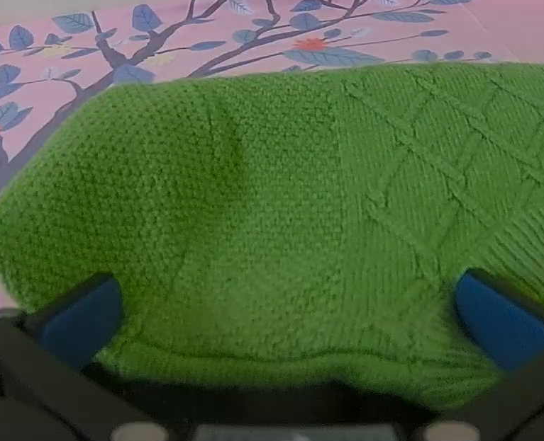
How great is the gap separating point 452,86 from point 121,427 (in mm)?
180

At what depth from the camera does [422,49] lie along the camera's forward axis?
1.121 feet

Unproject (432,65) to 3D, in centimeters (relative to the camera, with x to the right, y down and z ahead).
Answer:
(6.7, -6.4, 20.7)

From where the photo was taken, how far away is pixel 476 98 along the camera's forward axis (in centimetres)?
19.3

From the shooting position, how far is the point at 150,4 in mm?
456

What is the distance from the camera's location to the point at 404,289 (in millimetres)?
147

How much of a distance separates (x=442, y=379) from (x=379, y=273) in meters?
0.039

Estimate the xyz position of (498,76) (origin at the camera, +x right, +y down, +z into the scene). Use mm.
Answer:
(94, -58, 199)

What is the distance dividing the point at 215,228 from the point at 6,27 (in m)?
0.417

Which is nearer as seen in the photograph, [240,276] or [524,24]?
[240,276]

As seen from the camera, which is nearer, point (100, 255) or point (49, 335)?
point (49, 335)

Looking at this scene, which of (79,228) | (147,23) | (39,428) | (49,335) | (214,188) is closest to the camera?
(39,428)

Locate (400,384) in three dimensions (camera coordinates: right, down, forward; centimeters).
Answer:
(3.3, 4.3, 13.0)

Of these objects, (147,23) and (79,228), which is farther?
(147,23)

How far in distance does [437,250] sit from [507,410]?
0.095 m

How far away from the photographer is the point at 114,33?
0.423m

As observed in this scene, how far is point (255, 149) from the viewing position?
0.190m

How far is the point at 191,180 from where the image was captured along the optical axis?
17.5cm

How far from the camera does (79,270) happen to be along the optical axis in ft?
0.495

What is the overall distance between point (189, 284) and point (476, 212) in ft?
0.311

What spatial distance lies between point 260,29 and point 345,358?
32.7cm

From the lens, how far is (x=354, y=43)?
1.179 ft

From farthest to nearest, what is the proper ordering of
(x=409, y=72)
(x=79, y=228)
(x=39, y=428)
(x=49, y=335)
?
(x=409, y=72)
(x=79, y=228)
(x=49, y=335)
(x=39, y=428)
